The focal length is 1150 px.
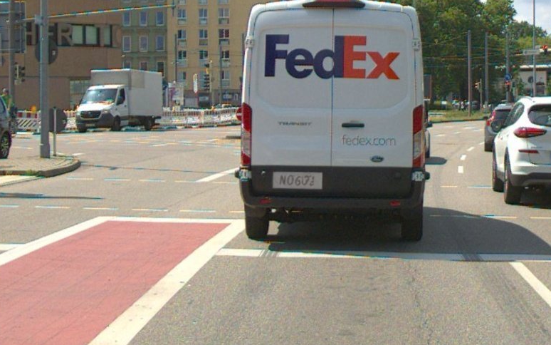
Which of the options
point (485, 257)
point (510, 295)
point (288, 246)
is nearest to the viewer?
point (510, 295)

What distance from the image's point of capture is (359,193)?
1160cm

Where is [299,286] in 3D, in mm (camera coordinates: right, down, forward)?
(204, 895, 9642)

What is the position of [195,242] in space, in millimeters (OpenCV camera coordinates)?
(-847, 708, 12462)

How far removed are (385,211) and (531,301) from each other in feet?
13.8

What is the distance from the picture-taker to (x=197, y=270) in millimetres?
10501

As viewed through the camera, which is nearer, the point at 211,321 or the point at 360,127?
the point at 211,321

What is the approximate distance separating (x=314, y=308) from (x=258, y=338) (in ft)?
3.90

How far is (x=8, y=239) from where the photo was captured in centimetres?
1272

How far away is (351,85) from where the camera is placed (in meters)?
11.7

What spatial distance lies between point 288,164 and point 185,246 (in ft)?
4.79

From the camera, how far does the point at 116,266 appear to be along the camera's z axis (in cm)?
1081

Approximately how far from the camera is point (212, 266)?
35.3 ft

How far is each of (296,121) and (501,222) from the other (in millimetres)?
4204

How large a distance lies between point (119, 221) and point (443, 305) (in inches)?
271

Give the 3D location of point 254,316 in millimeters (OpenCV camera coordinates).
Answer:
(-147, 978, 8352)

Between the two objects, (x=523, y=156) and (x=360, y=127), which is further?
(x=523, y=156)

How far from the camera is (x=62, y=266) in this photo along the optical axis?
10738mm

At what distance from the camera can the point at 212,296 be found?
915 centimetres

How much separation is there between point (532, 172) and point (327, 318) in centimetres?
953

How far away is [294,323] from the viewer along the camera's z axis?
801cm

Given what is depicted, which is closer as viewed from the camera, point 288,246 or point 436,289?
point 436,289

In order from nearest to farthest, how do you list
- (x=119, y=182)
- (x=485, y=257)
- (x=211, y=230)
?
(x=485, y=257), (x=211, y=230), (x=119, y=182)
